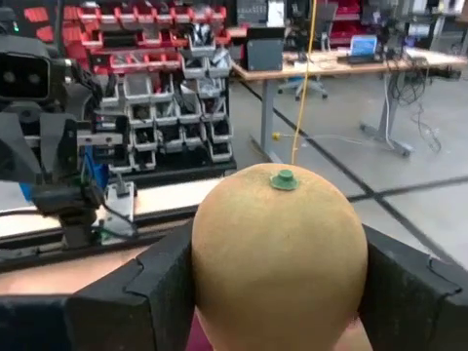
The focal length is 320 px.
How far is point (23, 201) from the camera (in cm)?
209.0
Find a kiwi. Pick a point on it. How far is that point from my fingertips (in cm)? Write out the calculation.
Where the fingertips would meet: pixel (268, 231), depth: about 10.9 cm
Kiwi: pixel (277, 255), depth: about 7.4 cm
Ahead = object depth - fingertip depth = 7.4 - 10.9 = -3.5 cm
Right of the fingertips: about -0.1 cm
Down from the fingertips: about 0.0 cm
Total distance = sqrt(ahead^2 + right^2 + down^2) = sqrt((-3.5)^2 + (-0.1)^2 + 0.0^2) = 3.5 cm
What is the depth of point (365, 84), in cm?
469.6
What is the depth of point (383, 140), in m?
2.931
